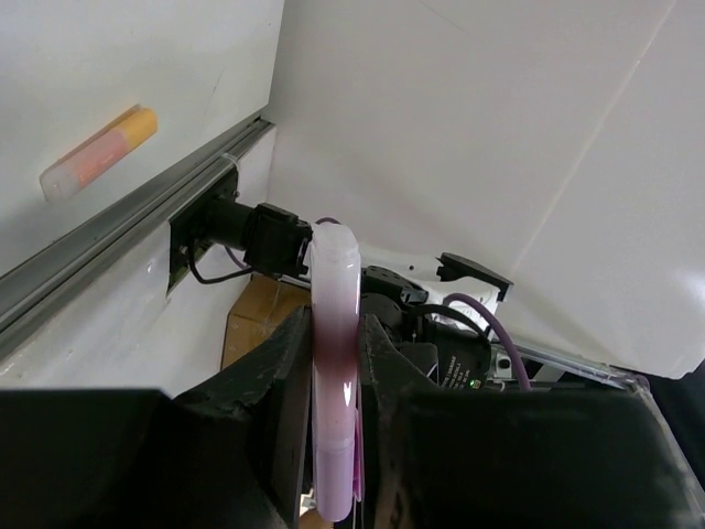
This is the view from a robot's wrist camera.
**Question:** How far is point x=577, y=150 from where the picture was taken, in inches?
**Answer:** About 29.2 in from the camera.

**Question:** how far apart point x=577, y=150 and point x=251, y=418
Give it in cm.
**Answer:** Estimated: 82.7 cm.

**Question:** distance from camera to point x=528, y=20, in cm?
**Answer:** The depth is 65.9 cm.

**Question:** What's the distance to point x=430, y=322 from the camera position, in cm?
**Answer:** Estimated at 34.0 cm.

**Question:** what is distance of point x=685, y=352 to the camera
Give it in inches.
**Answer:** Roughly 35.8 in from the viewpoint.

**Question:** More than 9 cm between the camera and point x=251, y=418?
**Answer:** no

